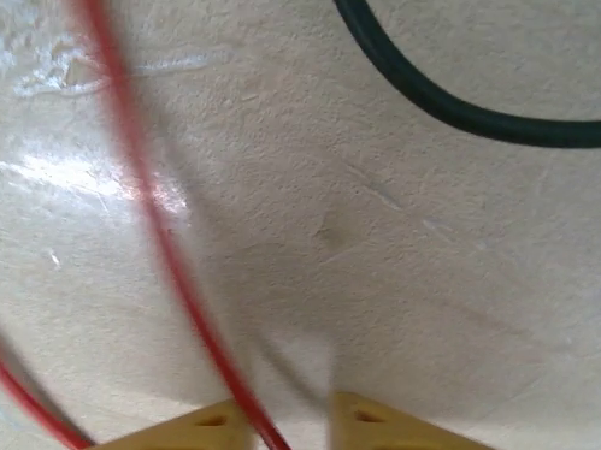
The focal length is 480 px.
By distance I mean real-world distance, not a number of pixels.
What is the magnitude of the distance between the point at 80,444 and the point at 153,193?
0.07m

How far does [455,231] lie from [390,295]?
0.050 ft

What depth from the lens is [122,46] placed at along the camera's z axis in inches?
2.48

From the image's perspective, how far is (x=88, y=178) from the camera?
73 millimetres

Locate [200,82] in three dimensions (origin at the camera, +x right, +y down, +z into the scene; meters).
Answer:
(-0.014, -0.019, 0.065)

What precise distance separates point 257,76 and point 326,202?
2.1 cm

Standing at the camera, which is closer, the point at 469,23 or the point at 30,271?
the point at 469,23

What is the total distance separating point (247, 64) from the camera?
0.06 m

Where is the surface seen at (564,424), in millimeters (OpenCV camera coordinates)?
(52, 39, 92)

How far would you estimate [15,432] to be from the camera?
0.10 metres

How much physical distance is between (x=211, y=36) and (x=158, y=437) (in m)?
0.06

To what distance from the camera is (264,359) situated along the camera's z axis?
0.291ft

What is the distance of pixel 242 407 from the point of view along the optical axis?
0.08m

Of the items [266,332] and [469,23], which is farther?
[266,332]

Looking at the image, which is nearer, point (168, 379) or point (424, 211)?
point (424, 211)

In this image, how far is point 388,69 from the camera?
61mm

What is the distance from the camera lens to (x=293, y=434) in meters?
0.10

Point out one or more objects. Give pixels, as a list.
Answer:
- black cable (449, 108)
- red cable (166, 249)
